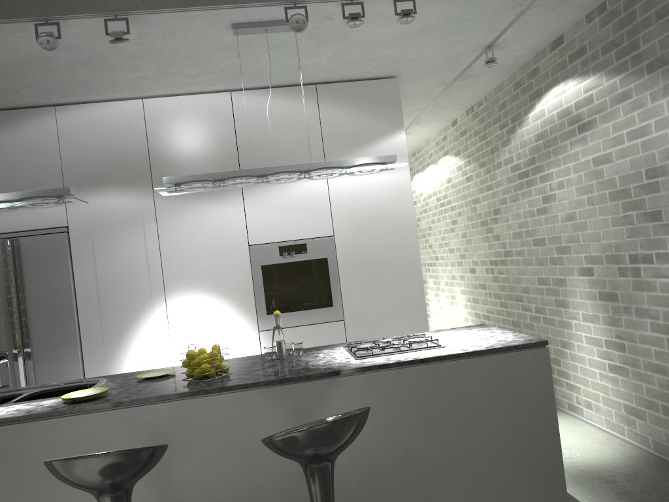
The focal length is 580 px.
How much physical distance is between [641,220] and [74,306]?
161 inches

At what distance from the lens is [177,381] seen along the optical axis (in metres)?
3.07

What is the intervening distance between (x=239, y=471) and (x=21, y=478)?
99cm

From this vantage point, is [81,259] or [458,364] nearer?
[458,364]

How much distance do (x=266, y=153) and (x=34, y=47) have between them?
1815 mm

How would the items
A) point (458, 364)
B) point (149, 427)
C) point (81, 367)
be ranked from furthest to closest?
point (81, 367) > point (458, 364) > point (149, 427)

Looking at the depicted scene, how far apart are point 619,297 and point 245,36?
3.06 m

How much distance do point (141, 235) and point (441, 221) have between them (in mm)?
4330

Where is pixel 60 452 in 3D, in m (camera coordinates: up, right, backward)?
(-0.93, -1.27, -2.68)

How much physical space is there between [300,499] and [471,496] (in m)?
0.86

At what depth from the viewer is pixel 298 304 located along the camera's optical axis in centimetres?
472

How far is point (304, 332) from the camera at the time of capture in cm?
472

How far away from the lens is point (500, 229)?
5874mm

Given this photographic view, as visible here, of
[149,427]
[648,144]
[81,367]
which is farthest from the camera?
[81,367]

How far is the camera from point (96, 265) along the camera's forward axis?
14.9 ft

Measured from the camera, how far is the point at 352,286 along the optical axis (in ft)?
15.7

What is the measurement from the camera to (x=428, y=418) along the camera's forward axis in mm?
2883

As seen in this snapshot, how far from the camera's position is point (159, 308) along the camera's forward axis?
15.1ft

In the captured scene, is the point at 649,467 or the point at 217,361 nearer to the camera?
the point at 217,361

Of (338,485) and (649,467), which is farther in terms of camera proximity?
(649,467)

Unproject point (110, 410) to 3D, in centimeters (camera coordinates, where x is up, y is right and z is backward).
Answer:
(-75, -105, -272)

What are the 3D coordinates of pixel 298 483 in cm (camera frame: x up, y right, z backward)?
(-112, -17, -280)

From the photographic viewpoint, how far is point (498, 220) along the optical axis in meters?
5.88
